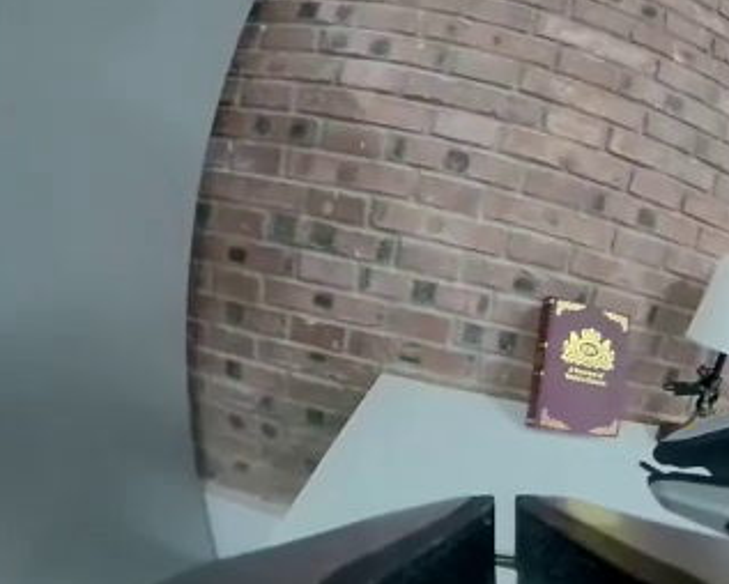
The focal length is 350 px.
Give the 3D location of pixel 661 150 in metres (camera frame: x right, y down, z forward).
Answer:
(0.508, -0.280, 0.452)

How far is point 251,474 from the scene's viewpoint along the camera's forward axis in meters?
0.783

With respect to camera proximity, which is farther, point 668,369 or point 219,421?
point 219,421

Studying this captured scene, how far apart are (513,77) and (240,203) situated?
54.3cm

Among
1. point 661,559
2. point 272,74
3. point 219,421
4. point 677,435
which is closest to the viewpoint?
point 661,559

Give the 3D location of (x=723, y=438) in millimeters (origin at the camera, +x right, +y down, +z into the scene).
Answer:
(229, 100, 135)

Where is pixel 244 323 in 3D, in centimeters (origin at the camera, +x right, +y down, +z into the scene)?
(-23.7, 5.8, 72.0)

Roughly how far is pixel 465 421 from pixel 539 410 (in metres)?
0.119

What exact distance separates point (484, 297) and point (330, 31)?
57.2cm

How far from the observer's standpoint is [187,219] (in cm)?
62.0

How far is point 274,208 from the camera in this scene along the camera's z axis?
0.668 m

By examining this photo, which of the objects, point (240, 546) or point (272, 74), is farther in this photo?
point (240, 546)

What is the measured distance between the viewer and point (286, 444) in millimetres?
742

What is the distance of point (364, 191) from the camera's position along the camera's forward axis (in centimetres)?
61.8

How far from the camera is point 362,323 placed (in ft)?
2.142

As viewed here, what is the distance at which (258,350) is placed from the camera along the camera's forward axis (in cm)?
72.1

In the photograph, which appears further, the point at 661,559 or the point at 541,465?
the point at 541,465

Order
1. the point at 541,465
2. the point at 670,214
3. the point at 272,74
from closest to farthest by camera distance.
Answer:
the point at 541,465, the point at 670,214, the point at 272,74

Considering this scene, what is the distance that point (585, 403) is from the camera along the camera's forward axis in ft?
1.483

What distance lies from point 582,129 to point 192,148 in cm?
65.9

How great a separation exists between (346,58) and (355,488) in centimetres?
67.3

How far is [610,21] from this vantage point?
1.460 feet

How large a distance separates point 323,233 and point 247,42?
42.0cm
